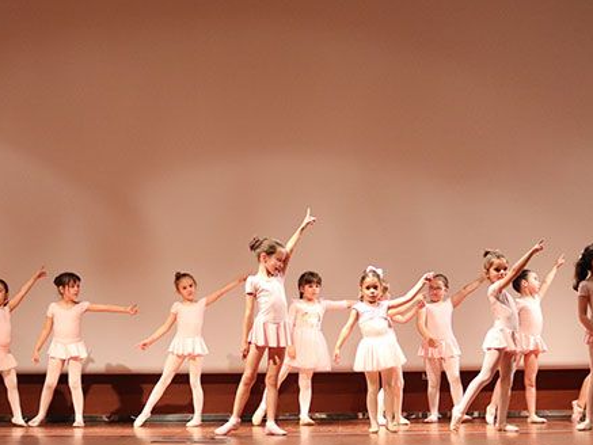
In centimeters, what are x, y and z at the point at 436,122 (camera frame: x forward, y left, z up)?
(948, -134, 96)

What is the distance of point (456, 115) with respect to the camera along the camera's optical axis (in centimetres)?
949

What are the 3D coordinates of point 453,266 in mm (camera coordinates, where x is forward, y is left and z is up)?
(9226, -1476, -415)

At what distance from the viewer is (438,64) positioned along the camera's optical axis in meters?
9.54

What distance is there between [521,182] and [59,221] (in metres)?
4.45

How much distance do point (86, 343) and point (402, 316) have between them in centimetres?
307

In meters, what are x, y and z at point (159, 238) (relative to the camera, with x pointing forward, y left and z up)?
(9.42, 1.31, -0.15)

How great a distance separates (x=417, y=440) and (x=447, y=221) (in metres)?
3.85

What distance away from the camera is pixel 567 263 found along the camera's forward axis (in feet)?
30.1

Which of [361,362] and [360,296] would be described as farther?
[360,296]

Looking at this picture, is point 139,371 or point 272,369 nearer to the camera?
point 272,369

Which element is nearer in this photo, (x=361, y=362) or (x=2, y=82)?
(x=361, y=362)

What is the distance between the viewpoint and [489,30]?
9581mm

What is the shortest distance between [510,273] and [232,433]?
2382 millimetres

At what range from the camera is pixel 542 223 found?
366 inches

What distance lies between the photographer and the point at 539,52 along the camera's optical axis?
31.3 feet

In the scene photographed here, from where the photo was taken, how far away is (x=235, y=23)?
31.8 ft

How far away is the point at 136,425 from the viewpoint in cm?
835

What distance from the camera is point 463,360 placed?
908 cm

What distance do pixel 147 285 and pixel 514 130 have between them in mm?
3806

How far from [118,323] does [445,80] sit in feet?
12.8
